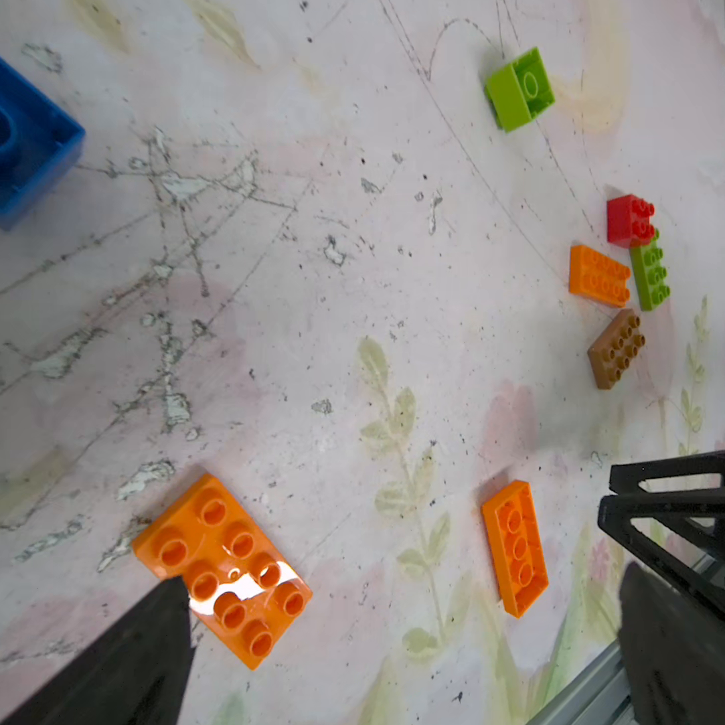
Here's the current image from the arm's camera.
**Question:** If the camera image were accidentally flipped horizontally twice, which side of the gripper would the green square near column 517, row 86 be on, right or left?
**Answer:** right

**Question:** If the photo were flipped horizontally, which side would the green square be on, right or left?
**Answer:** left

